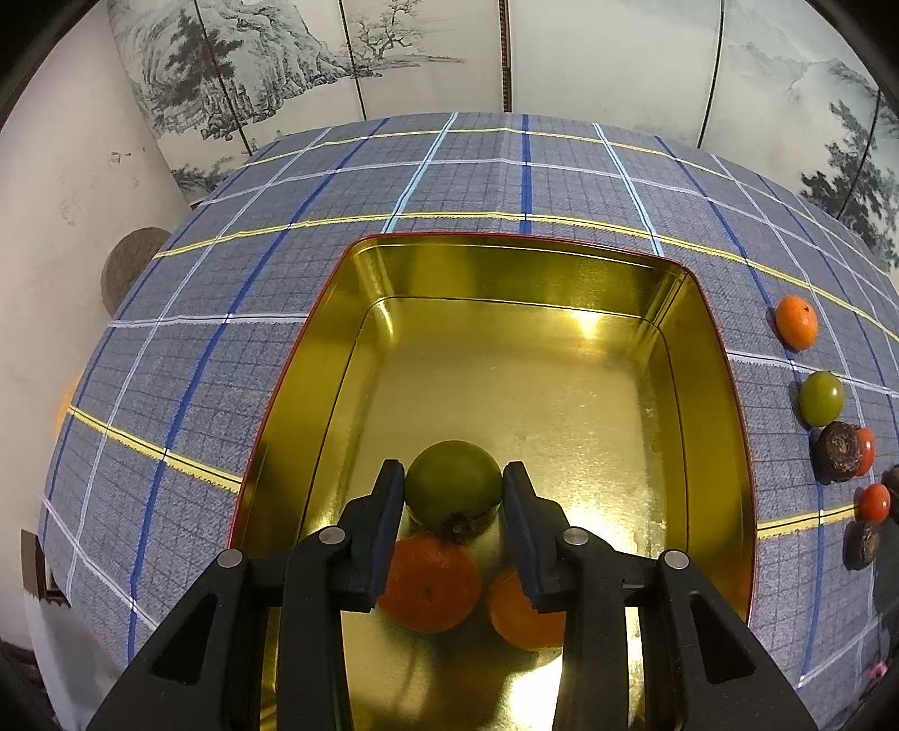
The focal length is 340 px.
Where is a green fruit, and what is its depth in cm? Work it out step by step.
Pixel: (452, 484)
Endpoints: (431, 533), (474, 444)
Span in the image = sqrt((474 - 431)^2 + (533 - 444)^2) = 99 px
Physical span: about 3.5 cm
Depth = focal length * physical span / span in the image = 340 * 3.5 / 99 = 12.0 cm
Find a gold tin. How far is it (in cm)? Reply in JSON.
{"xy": [714, 393], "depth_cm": 11.4}
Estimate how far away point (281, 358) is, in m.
0.19
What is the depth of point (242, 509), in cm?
9.6
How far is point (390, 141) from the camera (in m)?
0.35
